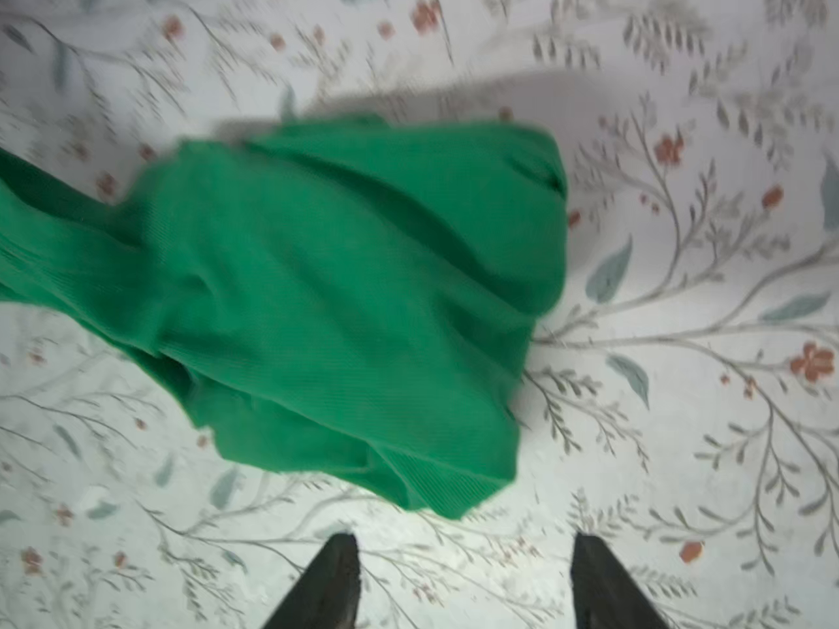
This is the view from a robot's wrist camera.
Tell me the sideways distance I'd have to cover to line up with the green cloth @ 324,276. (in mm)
58 millimetres to the left.
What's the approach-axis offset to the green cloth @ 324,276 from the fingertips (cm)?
11.0 centimetres.
